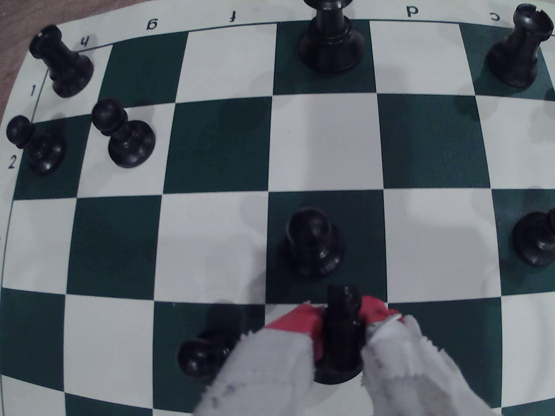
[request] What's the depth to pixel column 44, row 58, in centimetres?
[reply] 16.1cm, roughly.
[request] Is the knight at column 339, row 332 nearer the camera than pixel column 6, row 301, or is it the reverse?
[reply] The knight at column 339, row 332 is nearer.
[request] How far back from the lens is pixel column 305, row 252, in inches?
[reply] Close to 5.5in.
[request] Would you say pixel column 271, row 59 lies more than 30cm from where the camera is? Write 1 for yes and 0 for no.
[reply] 0
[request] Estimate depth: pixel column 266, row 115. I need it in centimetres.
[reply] 16.7cm, roughly.
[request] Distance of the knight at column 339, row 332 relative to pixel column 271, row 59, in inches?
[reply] Estimated: 4.5in.
